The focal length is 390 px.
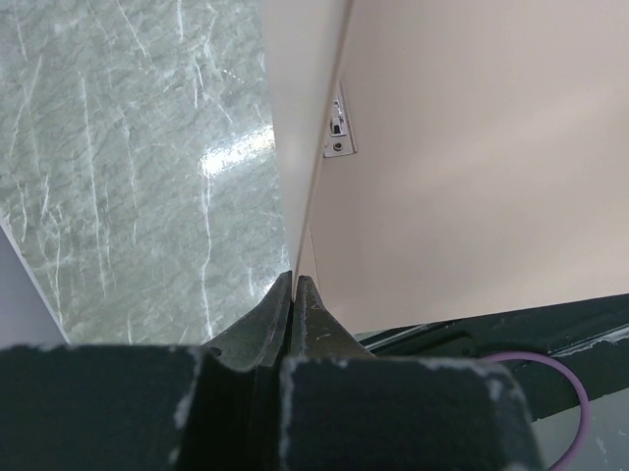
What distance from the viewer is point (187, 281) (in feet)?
1.171

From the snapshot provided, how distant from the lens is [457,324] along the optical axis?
0.349 m

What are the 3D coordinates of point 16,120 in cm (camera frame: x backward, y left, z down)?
(-34.0, 26.5, -10.5)

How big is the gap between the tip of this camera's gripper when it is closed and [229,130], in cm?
22.4

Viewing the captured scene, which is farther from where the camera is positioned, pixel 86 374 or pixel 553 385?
pixel 553 385

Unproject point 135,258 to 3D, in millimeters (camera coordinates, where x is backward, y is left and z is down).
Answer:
(-356, 165, 19)

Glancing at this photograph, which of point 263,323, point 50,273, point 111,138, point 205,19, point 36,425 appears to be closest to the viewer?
point 36,425

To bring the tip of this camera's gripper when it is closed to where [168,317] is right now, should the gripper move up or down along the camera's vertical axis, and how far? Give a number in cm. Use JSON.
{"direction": "down", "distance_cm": 5.8}

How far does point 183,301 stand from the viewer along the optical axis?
0.361m

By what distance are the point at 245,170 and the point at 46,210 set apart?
0.627ft

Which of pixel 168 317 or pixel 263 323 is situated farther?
pixel 168 317

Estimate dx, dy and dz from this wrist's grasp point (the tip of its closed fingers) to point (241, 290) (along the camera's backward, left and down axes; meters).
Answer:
(-0.207, 0.061, 0.031)

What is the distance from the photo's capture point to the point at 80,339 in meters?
0.373

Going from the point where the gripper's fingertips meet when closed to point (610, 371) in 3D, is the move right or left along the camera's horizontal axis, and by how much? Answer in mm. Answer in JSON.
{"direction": "right", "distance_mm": 276}

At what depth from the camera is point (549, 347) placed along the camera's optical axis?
34.6 cm

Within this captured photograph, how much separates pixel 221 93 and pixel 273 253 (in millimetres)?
145

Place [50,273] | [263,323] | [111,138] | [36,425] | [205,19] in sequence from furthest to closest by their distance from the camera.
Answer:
[50,273] → [111,138] → [205,19] → [263,323] → [36,425]

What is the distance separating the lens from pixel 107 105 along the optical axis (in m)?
0.333

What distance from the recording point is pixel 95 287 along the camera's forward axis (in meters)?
0.363

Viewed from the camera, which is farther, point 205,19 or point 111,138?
point 111,138

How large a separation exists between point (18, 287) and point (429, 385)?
44.5 centimetres

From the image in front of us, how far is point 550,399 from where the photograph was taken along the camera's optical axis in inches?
13.86

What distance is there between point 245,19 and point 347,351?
0.320 meters

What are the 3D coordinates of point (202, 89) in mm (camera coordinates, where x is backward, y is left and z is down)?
(-327, 94, -127)

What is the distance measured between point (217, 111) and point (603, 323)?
389 mm

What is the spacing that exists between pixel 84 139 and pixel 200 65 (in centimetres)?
12.5

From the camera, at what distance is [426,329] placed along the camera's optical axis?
13.88 inches
